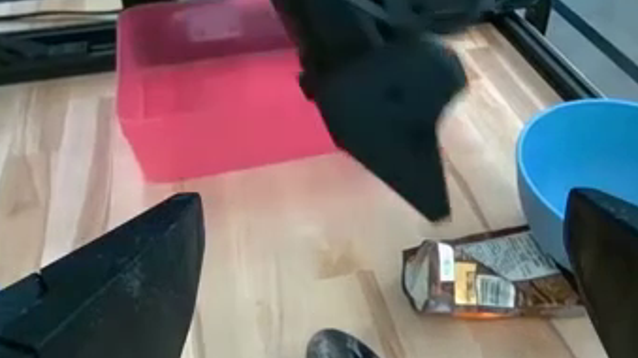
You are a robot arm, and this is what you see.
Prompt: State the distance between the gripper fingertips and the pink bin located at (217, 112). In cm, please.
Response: approximately 35 cm

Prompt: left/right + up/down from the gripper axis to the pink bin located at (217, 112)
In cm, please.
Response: left by 10 cm, then down by 10 cm

